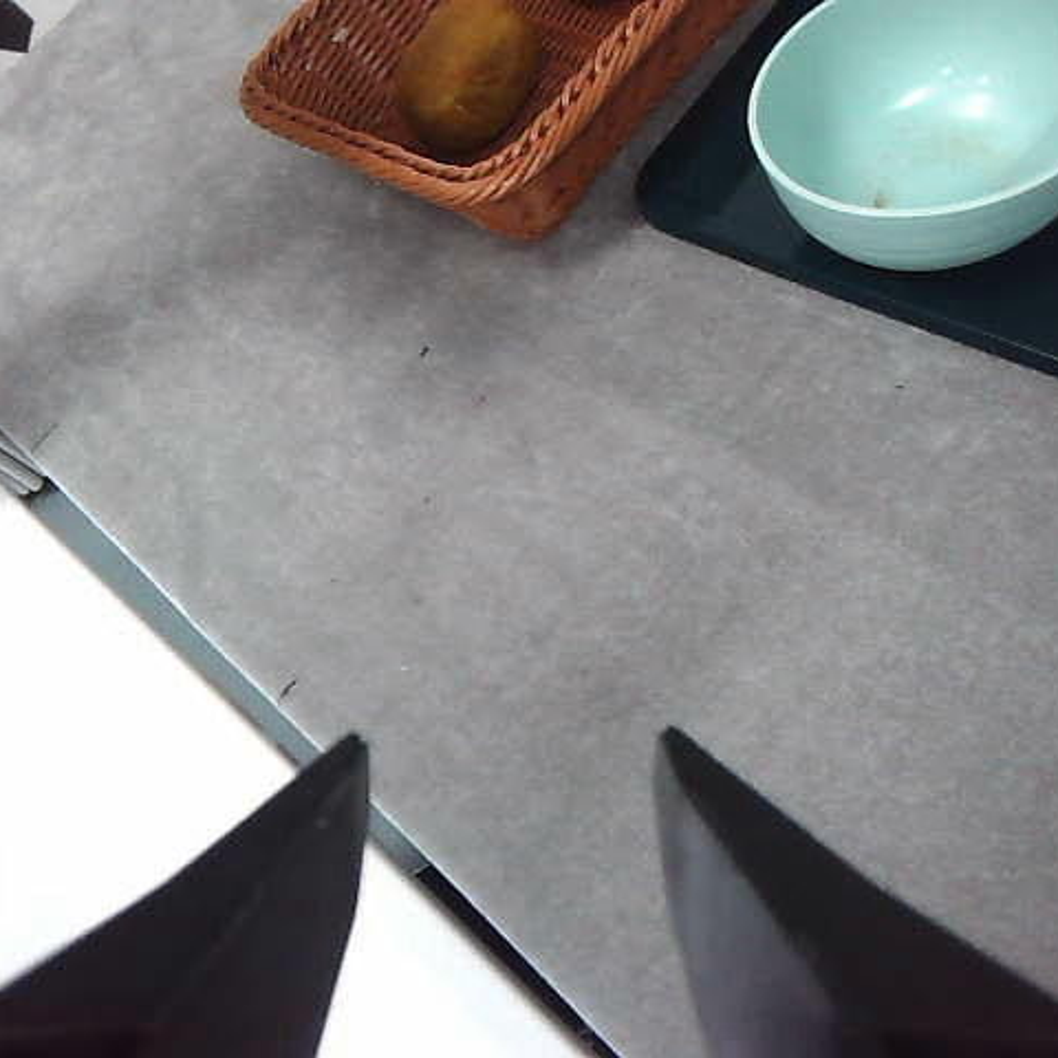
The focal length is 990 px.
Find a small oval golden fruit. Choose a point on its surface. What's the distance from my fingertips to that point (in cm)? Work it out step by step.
Where the fingertips would meet: at (515, 764), depth ~ 12.3 cm
Small oval golden fruit: at (468, 71), depth ~ 43.5 cm
Forward = object depth - fingertip depth = 43.5 - 12.3 = 31.2 cm
Right of the fingertips ~ -1.8 cm
Down from the fingertips ~ -22.8 cm
Distance = sqrt(forward**2 + right**2 + down**2) = sqrt(31.2**2 + (-1.8)**2 + (-22.8)**2) = 38.7 cm
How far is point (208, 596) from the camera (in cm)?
41.7
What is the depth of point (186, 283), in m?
0.523
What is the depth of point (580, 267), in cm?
42.6
